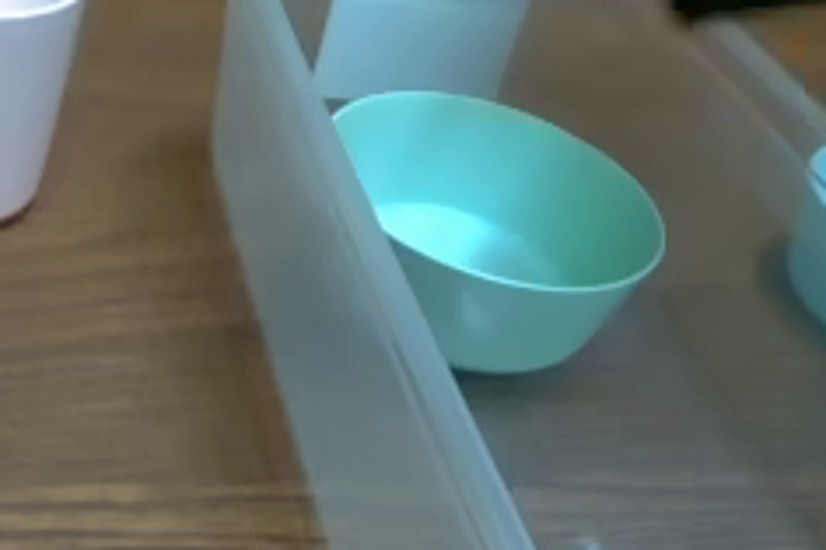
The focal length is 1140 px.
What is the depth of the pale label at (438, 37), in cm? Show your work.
Real size ≈ 7.9 cm
Endpoints: (325, 21), (513, 48)
Size in the image = √((513 − 325)² + (48 − 21)²) = 190 px
Depth = focal length × real size ÷ size in the image = 1140 × 7.9 ÷ 190 = 47.4 cm
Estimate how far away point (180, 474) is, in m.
0.319
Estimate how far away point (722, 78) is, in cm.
42.5
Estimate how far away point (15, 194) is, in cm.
37.6
